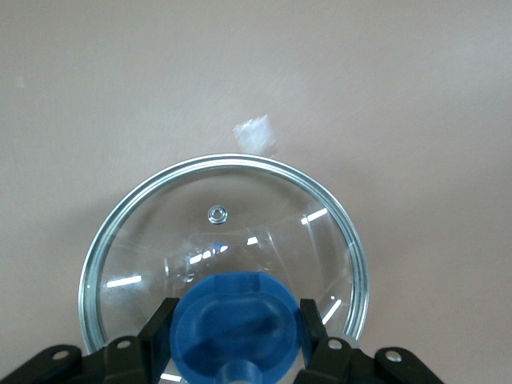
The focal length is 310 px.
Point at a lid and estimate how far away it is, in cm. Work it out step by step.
Pixel: (218, 214)
Opposite edges: (87, 256), (360, 242)
Span in the image = √((360 − 87)² + (256 − 242)²) = 273 px
Real span ≈ 15.7 cm
Distance from the camera = focal length × real span ÷ span in the image = 310 × 15.7 ÷ 273 = 17.8 cm
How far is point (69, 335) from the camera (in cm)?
21.3
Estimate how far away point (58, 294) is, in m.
0.209
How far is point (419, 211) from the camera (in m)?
0.241
